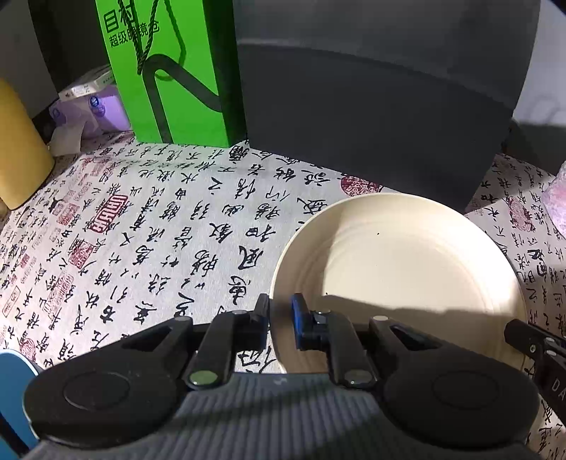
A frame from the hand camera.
In this image, the depth of pixel (x=384, y=30) is roughly 145 millimeters.
When pixel (x=501, y=267) and pixel (x=275, y=214) are compared by camera distance, the farther is pixel (x=275, y=214).
Of pixel (x=412, y=308) and pixel (x=212, y=230), the more distant from the viewpoint is pixel (x=212, y=230).
The distance from the camera to pixel (x=471, y=127) is 162 millimeters.
The vector from pixel (x=384, y=30) to pixel (x=275, y=214) has a length of 190 millimeters.
The depth of pixel (x=397, y=74) is 167 millimeters.
